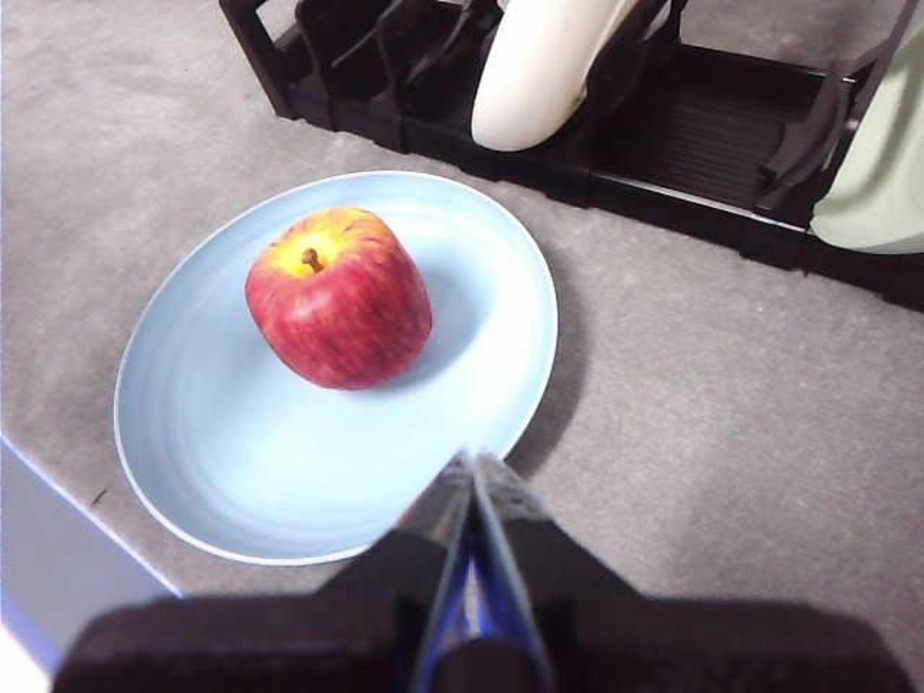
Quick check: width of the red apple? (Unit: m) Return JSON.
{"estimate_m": 0.064}
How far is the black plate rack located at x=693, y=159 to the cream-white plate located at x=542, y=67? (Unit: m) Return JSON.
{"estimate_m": 0.130}
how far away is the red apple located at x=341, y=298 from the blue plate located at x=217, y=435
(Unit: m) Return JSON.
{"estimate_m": 0.100}
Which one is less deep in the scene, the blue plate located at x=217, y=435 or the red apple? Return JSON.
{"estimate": "red apple"}
